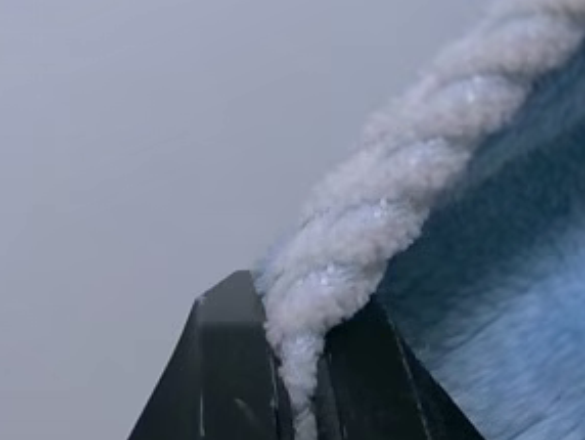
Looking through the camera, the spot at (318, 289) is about 0.078 m away.
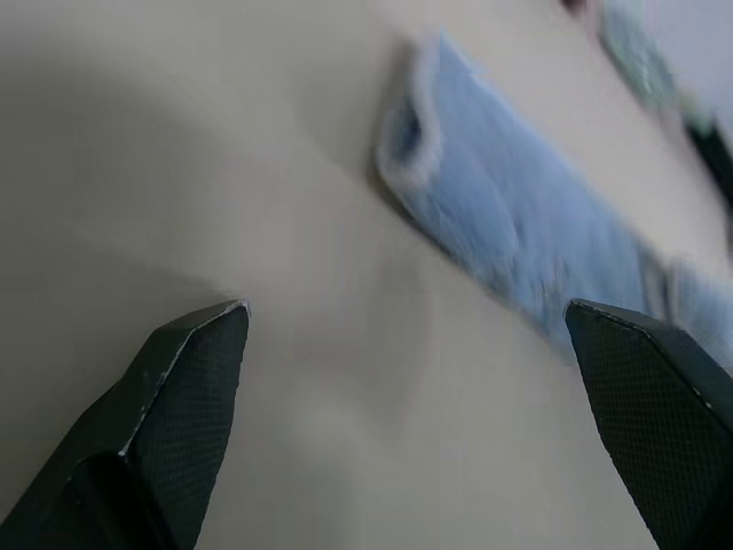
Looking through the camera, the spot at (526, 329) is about 0.171 m away.
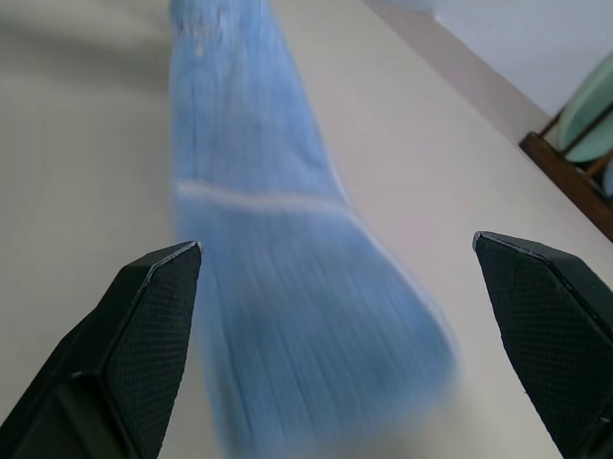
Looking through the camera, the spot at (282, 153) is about 0.269 m away.
